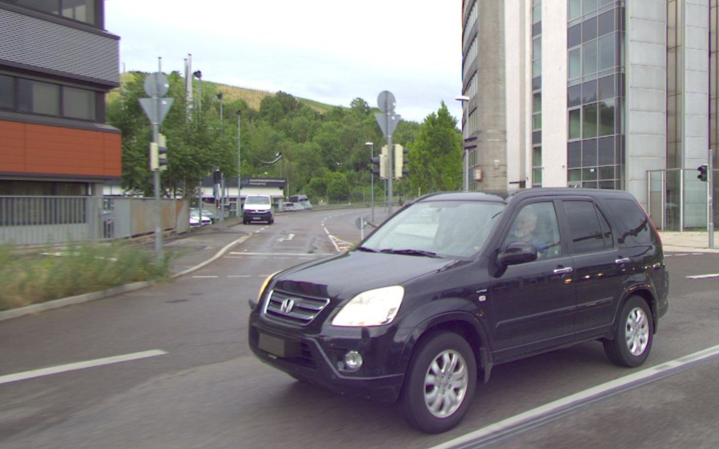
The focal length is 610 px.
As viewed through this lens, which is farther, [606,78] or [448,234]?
[606,78]

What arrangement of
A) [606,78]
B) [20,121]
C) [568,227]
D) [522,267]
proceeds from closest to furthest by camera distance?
1. [522,267]
2. [568,227]
3. [20,121]
4. [606,78]

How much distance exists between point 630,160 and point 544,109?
902 cm

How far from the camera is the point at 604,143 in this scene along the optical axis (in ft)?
109

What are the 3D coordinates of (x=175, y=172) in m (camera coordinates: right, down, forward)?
(-8.59, -2.36, 28.96)

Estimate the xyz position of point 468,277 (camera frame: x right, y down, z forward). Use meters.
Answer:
(0.77, 0.36, 4.27)

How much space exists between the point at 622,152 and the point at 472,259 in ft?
102

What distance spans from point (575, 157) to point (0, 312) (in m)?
33.0

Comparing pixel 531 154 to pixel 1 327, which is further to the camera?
pixel 531 154

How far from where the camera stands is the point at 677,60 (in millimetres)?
32186

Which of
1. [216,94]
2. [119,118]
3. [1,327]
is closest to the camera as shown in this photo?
[1,327]

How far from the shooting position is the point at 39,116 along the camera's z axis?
24278 mm

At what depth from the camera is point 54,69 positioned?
24592 millimetres

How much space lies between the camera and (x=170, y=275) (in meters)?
12.2

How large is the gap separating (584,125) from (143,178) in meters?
24.6

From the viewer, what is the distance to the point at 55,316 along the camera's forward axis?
8500 mm

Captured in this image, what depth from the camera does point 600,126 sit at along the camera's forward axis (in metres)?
33.6

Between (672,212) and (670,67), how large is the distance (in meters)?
7.70

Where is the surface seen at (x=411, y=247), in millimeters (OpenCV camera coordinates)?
(438, 184, 5070)

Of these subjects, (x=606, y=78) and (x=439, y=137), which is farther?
(x=439, y=137)

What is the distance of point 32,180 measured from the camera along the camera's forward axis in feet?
82.0

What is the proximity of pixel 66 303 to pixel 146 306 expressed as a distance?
124 cm

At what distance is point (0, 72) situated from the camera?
23.1m
